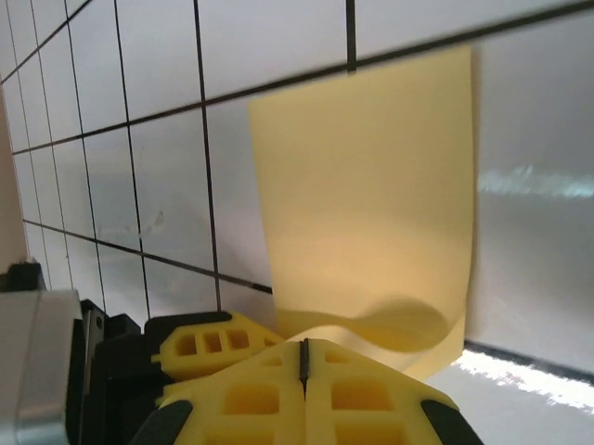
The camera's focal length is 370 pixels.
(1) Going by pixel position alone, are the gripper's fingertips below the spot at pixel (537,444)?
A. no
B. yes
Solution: A
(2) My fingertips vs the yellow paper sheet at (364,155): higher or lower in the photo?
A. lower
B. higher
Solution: A
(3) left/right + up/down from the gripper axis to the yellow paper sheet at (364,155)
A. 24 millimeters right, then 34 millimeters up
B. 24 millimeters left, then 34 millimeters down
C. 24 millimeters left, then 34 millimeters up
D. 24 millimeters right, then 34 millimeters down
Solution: A
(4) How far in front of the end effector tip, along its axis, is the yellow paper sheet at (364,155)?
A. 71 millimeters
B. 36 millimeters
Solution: A
